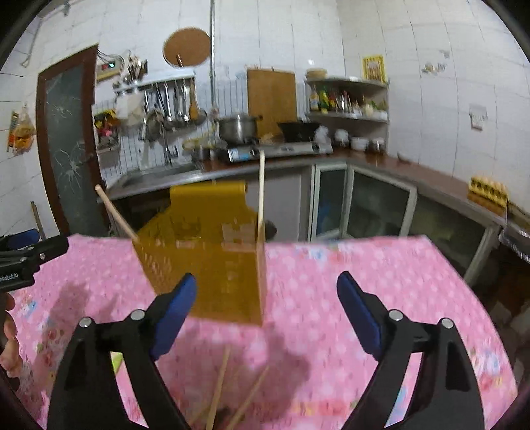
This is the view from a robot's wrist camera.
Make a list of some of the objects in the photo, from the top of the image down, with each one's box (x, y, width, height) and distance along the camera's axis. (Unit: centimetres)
rectangular wooden cutting board: [247, 69, 50, 68], 141.8 cm
silver cooking pot: [217, 113, 46, 32], 111.7 cm
gas stove: [219, 142, 114, 21], 103.8 cm
metal sink: [121, 163, 80, 24], 104.0 cm

